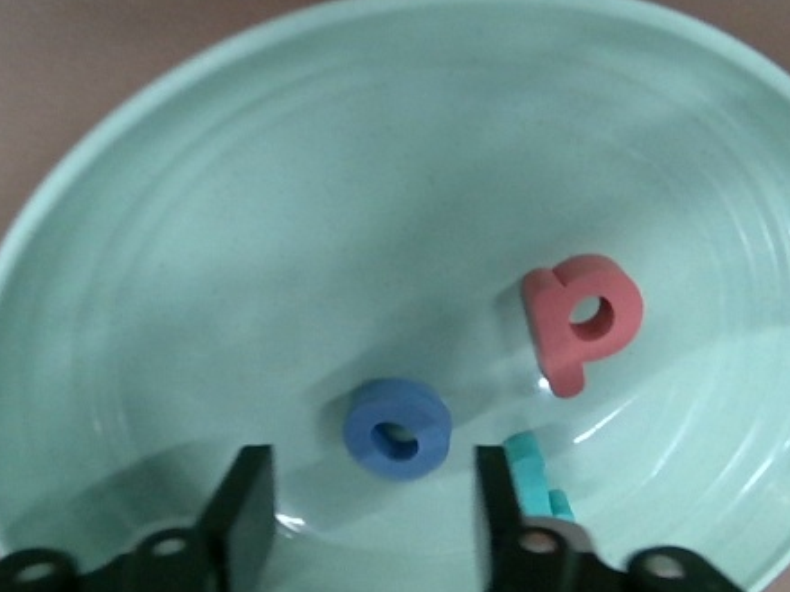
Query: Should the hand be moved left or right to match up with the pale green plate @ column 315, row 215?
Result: I'm going with left.
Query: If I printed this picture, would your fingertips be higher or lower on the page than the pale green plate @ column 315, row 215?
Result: In the picture, the fingertips appear lower than the pale green plate @ column 315, row 215.
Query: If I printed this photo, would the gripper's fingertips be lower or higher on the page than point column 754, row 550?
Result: In the photo, the gripper's fingertips appear higher than point column 754, row 550.
